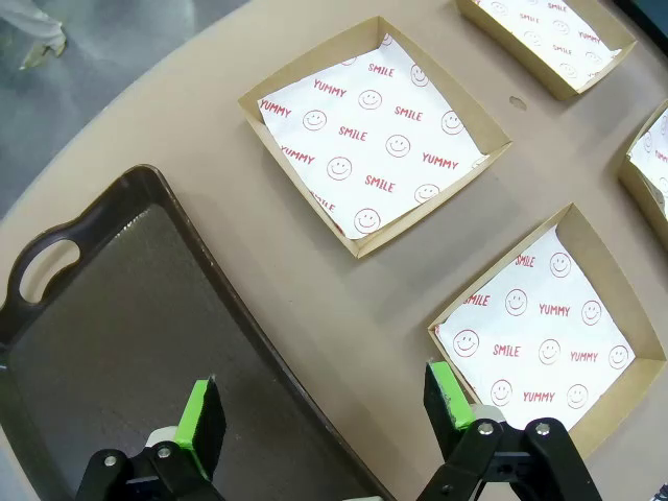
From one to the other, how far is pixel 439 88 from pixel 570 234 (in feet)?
0.47

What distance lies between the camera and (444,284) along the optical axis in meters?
0.24

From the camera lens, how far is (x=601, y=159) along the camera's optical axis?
0.25m

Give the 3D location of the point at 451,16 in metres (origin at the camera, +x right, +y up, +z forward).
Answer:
(0.111, 0.216, 0.278)

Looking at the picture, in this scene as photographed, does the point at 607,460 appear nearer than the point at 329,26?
Yes

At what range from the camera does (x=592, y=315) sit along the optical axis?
0.748 ft

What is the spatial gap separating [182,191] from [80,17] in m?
1.30

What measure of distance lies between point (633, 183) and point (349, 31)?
0.25 metres

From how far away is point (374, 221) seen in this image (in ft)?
0.83

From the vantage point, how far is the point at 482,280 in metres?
0.23

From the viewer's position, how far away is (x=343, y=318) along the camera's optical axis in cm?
24.6

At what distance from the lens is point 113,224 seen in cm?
27.0

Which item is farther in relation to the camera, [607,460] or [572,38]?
[572,38]

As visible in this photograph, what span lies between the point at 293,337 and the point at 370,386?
0.06 m

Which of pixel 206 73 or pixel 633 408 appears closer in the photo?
pixel 633 408

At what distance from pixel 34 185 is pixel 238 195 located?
23.4cm

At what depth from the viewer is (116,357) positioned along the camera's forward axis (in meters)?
0.25

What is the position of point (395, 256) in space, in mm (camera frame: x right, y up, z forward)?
(45, 1, 249)

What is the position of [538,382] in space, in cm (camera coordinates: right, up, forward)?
(14.6, -8.6, 22.5)

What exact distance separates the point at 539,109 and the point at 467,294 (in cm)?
16.9

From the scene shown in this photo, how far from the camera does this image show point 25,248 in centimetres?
24.4
